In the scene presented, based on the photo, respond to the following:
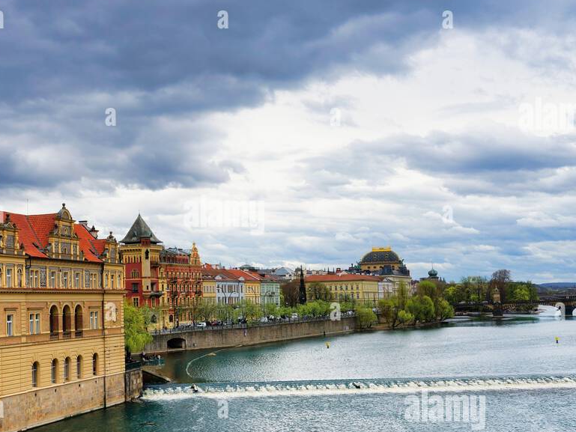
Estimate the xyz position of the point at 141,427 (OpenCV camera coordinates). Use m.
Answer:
(-8.78, 12.71, 44.96)

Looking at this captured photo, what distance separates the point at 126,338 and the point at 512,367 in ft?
127

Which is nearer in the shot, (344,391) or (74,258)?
(74,258)

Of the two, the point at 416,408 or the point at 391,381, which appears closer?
the point at 416,408

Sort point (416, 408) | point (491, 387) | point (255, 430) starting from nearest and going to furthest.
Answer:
1. point (255, 430)
2. point (416, 408)
3. point (491, 387)

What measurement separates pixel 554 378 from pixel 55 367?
141 feet

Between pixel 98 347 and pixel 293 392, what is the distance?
16.7 m

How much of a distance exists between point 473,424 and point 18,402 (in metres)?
27.0

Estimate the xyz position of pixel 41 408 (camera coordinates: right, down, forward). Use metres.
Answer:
(-14.68, 11.48, 44.33)

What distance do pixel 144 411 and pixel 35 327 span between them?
10.4m

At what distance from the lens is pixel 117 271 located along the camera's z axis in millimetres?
55795

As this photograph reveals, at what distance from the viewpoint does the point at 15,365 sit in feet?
138

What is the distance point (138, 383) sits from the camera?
2222 inches

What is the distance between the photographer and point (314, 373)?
75675mm

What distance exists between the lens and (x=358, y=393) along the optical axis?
6017 cm

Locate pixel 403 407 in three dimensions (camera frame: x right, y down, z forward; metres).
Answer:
(7.93, 13.26, 53.31)

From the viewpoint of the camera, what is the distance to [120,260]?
5754 centimetres

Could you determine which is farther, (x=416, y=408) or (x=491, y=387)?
(x=491, y=387)

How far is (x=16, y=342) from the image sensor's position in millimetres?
42448

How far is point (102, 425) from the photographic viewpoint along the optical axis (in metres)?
45.5

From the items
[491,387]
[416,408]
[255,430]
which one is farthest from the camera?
[491,387]

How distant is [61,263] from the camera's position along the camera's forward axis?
48212 mm

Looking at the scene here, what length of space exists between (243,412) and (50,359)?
1340 cm
